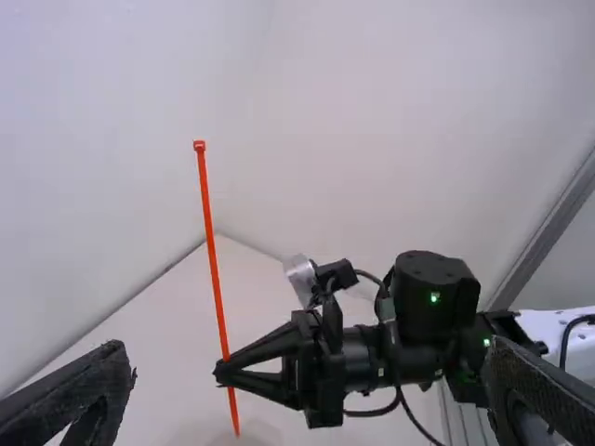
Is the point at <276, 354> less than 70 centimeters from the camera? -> yes
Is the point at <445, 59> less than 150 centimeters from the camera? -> yes
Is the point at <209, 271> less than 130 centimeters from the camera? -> yes
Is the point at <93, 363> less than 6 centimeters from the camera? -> no
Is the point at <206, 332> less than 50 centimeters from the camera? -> no
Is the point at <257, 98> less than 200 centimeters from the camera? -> yes
